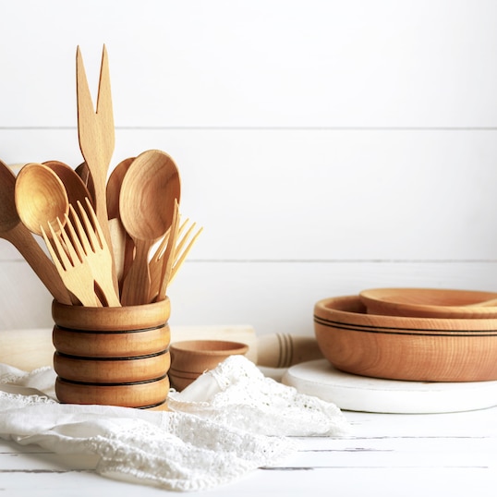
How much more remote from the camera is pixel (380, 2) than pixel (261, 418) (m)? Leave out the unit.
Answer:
0.31
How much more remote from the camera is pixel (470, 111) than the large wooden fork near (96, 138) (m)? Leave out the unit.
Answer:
0.34
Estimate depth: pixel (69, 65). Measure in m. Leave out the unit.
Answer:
1.27
